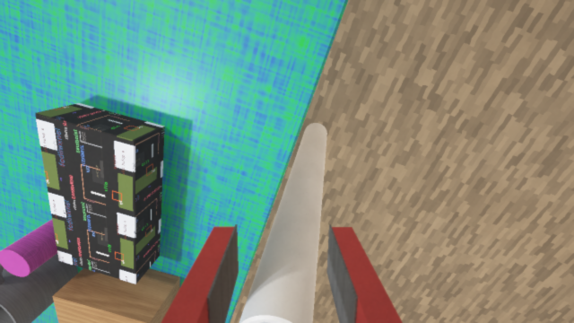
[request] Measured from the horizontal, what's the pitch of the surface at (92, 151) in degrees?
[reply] 0°
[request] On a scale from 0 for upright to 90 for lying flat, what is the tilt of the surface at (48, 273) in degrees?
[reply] 0°
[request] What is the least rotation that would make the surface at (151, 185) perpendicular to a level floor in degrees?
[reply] 0°
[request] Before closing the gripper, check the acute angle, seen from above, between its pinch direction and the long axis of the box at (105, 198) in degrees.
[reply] 78°
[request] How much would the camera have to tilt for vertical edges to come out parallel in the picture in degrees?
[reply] 66°
